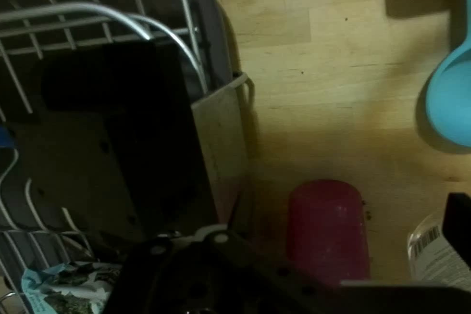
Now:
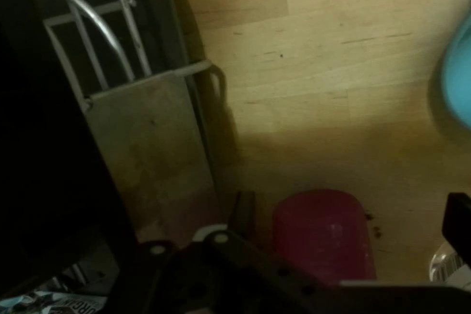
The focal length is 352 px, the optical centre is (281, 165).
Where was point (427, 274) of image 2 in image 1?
[406, 251]
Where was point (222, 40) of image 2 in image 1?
[254, 57]
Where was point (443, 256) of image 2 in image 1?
[419, 235]
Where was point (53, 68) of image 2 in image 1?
[182, 90]
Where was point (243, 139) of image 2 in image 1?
[265, 136]
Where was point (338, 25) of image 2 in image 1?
[349, 53]
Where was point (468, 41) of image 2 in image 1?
[446, 73]
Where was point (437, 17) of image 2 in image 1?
[424, 52]
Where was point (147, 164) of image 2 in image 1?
[216, 156]
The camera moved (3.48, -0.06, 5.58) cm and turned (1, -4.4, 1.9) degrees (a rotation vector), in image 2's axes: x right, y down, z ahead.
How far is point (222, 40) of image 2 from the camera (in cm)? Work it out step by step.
Same point in image 1: (254, 57)
Lens distortion: small
Corrected for the turn = (254, 57) rotated by (-1, 4.4, -1.9) degrees = (278, 65)
Disparity in x = 278 - 222 = 56 px
Pixels from centre = 278 - 281 = -3 px
Depth = (focal length * move right - pixels from centre * move ahead) / disparity = (352 * 3.48 - (-3) * 5.58) / 56 = (1224.96 - (-16.74)) / 56 = 1241.7 / 56 = 22.2 cm
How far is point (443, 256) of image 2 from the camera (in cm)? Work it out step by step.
Same point in image 1: (419, 235)
Lens distortion: small
Corrected for the turn = (419, 235) rotated by (-1, 4.4, -1.9) degrees = (454, 239)
Disparity in y = 239 - 256 = -17 px
Pixels from centre = 239 - 165 = 74 px
Depth = (focal length * move down - pixels from centre * move ahead) / disparity = (352 * (-0.06) - 74 * 5.58) / (-17) = (-21.12 - 412.92) / (-17) = -434.04 / (-17) = 25.5 cm
